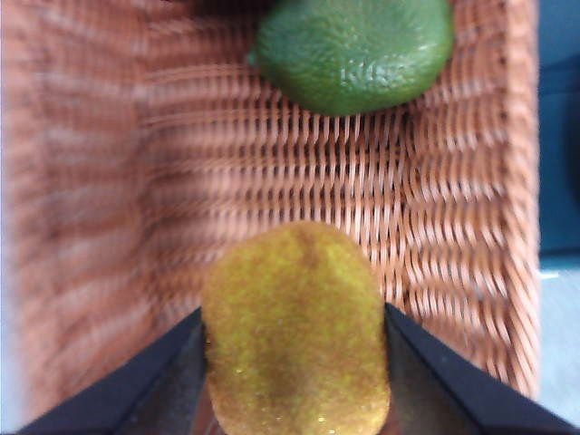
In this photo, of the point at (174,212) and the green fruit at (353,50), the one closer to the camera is the green fruit at (353,50).
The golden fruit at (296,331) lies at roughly 111 millimetres from the camera.
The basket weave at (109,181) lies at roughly 182 millimetres from the camera.
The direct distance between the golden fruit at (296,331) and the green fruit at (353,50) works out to 106 millimetres.
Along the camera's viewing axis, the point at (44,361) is 150 millimetres out.
